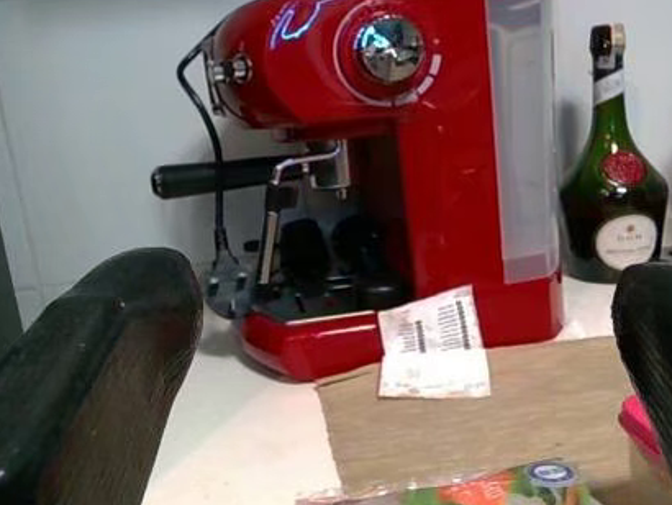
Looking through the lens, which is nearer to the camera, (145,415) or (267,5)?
(145,415)

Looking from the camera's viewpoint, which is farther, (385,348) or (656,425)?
(385,348)

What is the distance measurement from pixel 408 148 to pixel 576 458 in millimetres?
229

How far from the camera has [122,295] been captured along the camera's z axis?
0.077 meters

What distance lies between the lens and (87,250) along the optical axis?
671 mm

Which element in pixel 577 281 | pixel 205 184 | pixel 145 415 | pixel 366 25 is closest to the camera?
pixel 145 415

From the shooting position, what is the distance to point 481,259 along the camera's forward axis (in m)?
0.488

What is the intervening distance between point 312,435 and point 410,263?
14.6cm

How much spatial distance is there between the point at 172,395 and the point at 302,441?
332 millimetres

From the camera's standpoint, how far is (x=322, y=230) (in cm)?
65.7

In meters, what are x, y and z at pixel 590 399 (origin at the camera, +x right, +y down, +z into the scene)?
(0.156, 0.090, 0.412)

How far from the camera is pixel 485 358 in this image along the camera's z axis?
1.559 feet

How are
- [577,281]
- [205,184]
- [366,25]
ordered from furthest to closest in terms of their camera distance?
[577,281] → [205,184] → [366,25]

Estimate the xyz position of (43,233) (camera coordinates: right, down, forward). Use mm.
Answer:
(-288, -19, 662)

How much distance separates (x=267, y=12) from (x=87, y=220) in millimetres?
322

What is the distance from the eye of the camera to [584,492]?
267 mm

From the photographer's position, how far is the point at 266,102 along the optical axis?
0.461 metres

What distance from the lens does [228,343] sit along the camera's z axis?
22.88 inches

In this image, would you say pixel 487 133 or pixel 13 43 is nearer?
pixel 487 133

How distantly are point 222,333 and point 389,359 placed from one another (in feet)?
0.604

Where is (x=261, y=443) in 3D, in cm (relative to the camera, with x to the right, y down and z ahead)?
(-4.6, 11.7, 41.6)

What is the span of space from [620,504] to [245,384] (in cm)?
29.6

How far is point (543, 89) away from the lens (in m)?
0.482
